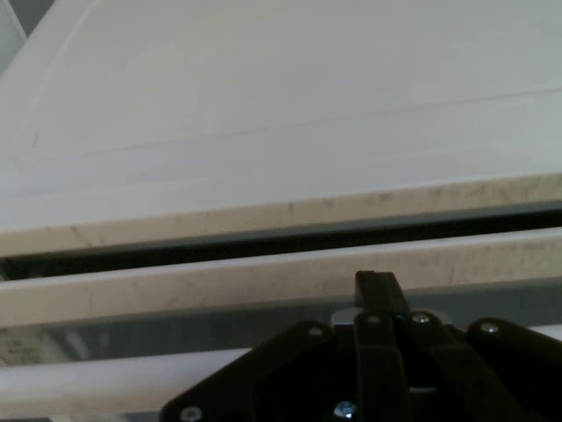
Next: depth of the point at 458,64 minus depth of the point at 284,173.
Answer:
~0.042 metres.
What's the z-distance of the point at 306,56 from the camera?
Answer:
~0.309 metres.
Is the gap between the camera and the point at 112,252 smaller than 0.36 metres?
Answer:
Yes.
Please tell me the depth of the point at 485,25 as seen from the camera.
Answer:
~0.303 metres.
